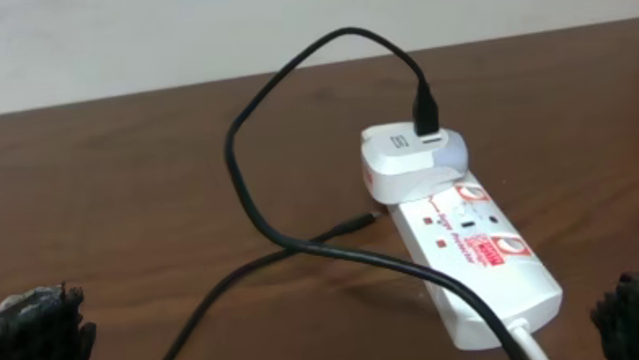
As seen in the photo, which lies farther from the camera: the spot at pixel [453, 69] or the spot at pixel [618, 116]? The spot at pixel [453, 69]
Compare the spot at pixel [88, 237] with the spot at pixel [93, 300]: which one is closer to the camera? The spot at pixel [93, 300]
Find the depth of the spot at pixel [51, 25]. Approx. 53.5 cm
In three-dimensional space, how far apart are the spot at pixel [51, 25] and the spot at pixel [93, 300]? Approx. 33.1 cm
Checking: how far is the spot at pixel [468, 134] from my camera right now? Approx. 45.3 cm
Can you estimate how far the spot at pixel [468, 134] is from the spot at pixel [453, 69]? Approx. 13.8 cm
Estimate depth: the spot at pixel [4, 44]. Approx. 53.7 cm
